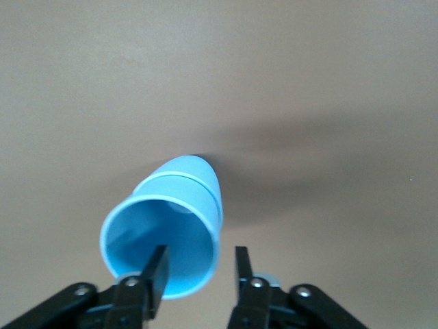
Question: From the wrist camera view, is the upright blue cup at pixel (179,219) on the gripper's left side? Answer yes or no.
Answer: Yes

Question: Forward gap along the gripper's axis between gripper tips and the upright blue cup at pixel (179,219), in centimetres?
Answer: 10.8

